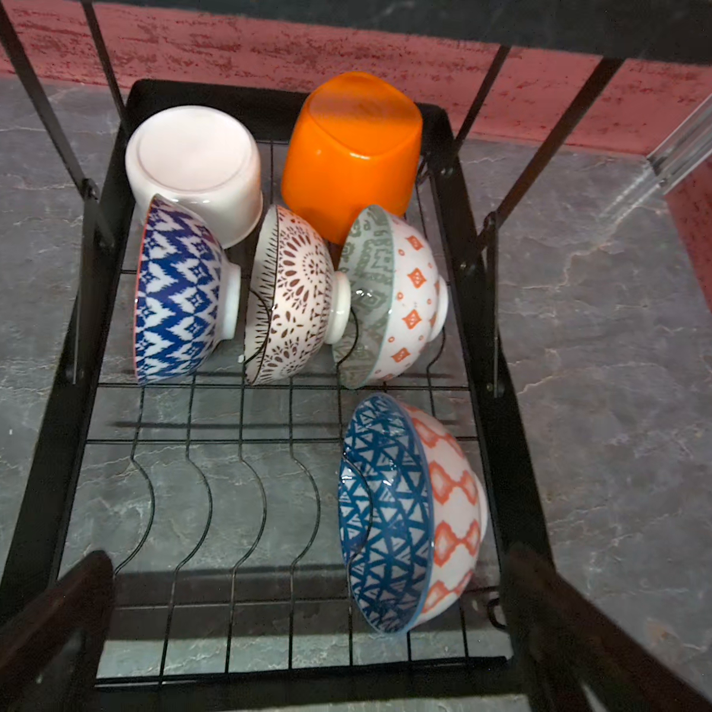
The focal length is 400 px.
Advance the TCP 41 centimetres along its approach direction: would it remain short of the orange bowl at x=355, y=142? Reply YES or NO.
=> NO
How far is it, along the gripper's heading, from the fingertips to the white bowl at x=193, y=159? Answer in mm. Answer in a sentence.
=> Depth-wise, along the approach, the white bowl at x=193, y=159 lies in front of the fingers by 268 millimetres.
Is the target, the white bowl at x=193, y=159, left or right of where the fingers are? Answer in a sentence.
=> In this image, the white bowl at x=193, y=159 sits on the gripper's left.
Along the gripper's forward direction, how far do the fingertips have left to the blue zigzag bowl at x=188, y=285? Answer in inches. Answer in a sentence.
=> Counting only the direction the gripper points, the blue zigzag bowl at x=188, y=285 is ahead of the jaw tips by 6.0 inches.
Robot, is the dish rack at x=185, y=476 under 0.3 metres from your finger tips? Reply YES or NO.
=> YES
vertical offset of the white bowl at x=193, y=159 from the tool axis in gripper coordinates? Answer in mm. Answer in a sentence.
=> For the arm to point straight at the white bowl at x=193, y=159, its up/down shift in the end effector's frame is 69 millimetres up.
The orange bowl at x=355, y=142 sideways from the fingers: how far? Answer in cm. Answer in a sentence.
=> The TCP must translate sideways to align with the orange bowl at x=355, y=142, by 4.2 centimetres to the right.
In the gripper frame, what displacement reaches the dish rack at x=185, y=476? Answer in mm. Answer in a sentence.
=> Measured from the fingertips in the gripper's own frame, the dish rack at x=185, y=476 lies 81 millimetres to the left, 119 millimetres down and 156 millimetres forward.
